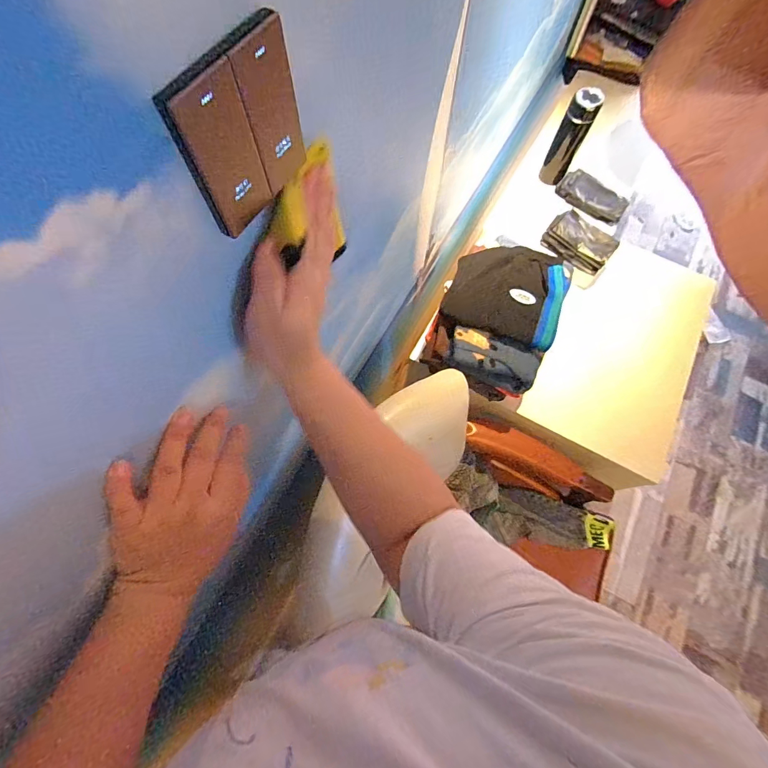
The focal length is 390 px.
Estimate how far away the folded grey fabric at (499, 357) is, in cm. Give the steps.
Endpoints: (449, 344), (535, 378)
True size: about 19.0 cm
Apparent size = sqrt((535 - 449)^2 + (378 - 344)^2) = 92 px
Distance = focal length * true size / apparent size = 390 * 19.0 / 92 = 80.5 cm
